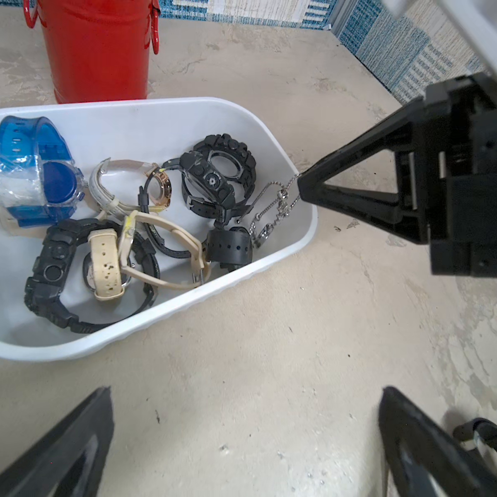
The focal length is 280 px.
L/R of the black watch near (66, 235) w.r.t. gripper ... left
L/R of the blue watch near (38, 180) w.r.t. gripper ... left
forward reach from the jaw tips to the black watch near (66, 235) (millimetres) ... 89
